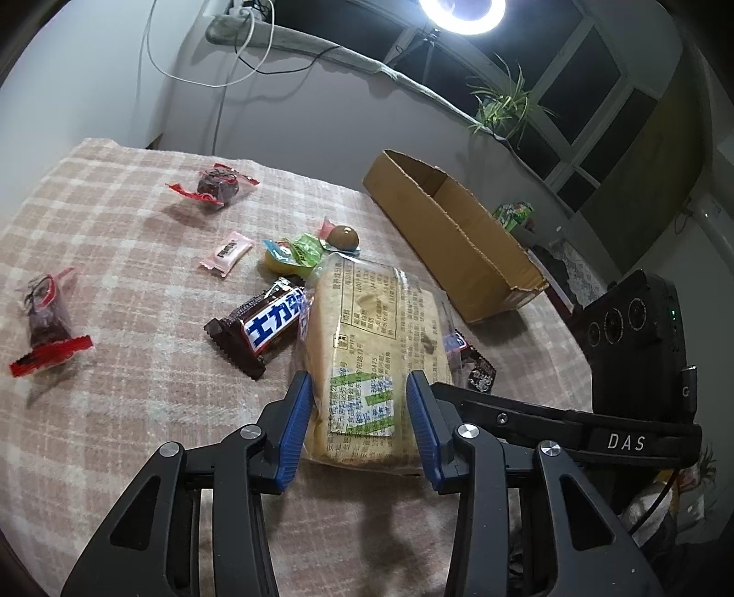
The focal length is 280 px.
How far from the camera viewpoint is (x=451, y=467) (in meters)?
0.067

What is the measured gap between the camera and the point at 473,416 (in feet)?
0.365

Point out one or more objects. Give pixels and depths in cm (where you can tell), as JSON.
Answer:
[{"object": "bagged bread loaf", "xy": [371, 362], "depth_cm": 12.8}, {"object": "checked tablecloth", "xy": [114, 404]}]

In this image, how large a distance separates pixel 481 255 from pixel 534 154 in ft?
6.554

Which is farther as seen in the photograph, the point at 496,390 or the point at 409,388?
the point at 496,390

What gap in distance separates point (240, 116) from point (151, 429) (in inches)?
26.91

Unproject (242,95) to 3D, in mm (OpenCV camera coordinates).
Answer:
(-274, -483, 473)

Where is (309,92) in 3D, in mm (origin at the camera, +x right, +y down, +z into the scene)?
(-123, -498, 513)

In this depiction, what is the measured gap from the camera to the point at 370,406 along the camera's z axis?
117 millimetres

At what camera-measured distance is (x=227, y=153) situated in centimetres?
57.8

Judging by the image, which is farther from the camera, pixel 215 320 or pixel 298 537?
pixel 215 320

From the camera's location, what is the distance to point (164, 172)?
0.203 metres

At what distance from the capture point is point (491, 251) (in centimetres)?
39.1

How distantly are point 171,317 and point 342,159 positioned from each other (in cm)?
67.2

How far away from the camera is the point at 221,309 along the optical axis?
0.515 ft

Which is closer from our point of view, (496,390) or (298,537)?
(298,537)

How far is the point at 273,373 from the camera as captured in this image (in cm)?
14.8

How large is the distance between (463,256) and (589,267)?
1.261 meters
